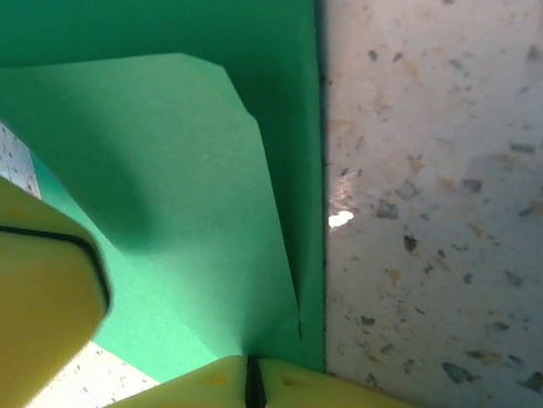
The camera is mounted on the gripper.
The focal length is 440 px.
From the camera, how far is the point at (473, 341)?
about 2.4 inches
What's the camera's distance to the point at (288, 151)?
about 2.7 inches
What is the distance between the point at (179, 199) and the point at (473, 341), measured point to point?
about 2.2 inches
In this picture, how far from the camera is the point at (258, 242)?
about 3.0 inches
Where along the depth axis is the point at (329, 148), counting from the camera?
about 2.6 inches
If I'm looking through this camera, how far away is the point at (208, 405)?
about 2.7 inches
